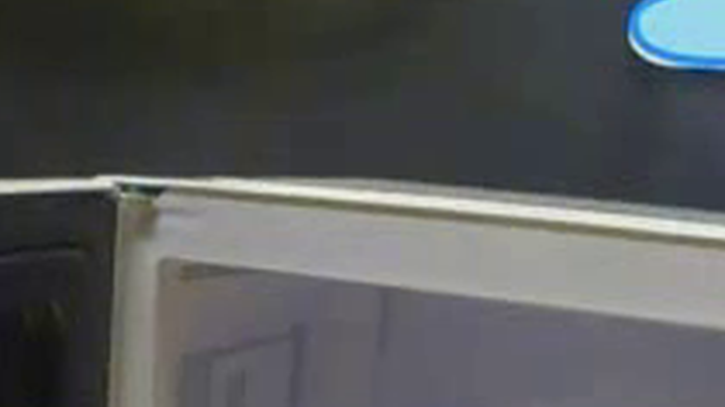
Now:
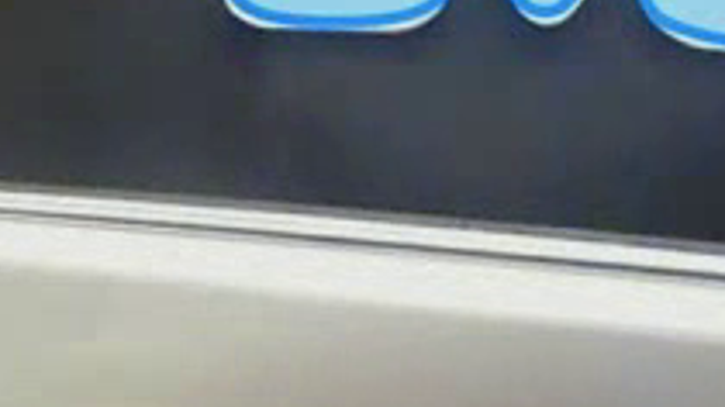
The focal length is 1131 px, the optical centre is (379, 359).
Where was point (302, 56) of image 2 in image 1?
[694, 91]
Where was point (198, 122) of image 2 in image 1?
[614, 145]
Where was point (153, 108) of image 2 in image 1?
[575, 133]
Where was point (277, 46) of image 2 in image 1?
[674, 82]
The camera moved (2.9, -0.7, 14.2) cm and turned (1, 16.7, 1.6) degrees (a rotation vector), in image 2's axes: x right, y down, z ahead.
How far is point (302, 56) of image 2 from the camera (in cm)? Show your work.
In image 1: (694, 91)
Lens distortion: too large to triangulate
Depth by eye ~ 52.4 cm
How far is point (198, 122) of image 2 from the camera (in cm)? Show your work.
In image 1: (614, 145)
Lens distortion: too large to triangulate
Depth by eye ~ 53.7 cm
